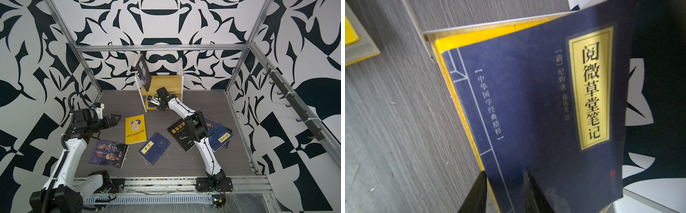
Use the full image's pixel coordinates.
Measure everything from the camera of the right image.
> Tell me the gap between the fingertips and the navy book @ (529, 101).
57 millimeters
